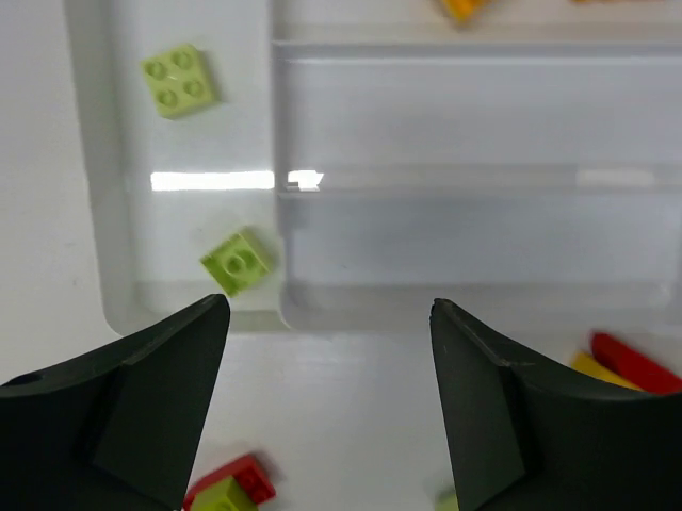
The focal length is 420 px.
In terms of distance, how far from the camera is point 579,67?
24.9cm

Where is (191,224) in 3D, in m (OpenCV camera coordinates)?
(-0.097, -0.023, 0.270)

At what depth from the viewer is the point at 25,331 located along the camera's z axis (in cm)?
28.8

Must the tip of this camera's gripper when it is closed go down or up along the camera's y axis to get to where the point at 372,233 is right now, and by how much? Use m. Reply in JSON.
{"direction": "up", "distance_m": 0.033}

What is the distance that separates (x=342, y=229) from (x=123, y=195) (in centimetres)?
13.9

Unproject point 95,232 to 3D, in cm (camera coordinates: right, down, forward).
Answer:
(-13.7, -1.5, 23.1)

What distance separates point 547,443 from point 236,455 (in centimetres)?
29.2

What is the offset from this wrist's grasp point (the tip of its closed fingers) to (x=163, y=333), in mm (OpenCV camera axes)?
(-38, 2, -47)

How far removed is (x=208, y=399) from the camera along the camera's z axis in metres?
0.129

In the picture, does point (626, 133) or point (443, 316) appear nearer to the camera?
point (443, 316)

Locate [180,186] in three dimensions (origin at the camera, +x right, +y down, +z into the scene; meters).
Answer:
(-0.102, -0.046, 0.265)

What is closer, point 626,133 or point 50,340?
point 626,133

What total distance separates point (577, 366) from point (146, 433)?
286 mm

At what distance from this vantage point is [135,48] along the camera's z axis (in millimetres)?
247

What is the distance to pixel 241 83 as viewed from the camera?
25.1cm

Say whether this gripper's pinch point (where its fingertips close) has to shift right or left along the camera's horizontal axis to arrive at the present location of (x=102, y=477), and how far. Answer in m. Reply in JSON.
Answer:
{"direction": "left", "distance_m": 0.037}

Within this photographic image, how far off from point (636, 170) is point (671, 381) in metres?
0.136

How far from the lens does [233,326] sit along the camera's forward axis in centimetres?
27.3

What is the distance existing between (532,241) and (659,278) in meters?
0.092

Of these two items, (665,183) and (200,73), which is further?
(665,183)

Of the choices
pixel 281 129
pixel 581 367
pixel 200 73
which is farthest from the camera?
pixel 581 367

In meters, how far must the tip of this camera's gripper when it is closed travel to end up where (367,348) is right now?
0.150

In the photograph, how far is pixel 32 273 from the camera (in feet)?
0.914

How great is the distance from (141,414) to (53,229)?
24.3 cm

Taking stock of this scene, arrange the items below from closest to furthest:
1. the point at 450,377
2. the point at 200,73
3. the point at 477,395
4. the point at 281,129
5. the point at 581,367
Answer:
the point at 477,395
the point at 450,377
the point at 200,73
the point at 281,129
the point at 581,367

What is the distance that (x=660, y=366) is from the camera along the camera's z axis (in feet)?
0.870

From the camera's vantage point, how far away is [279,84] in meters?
0.250
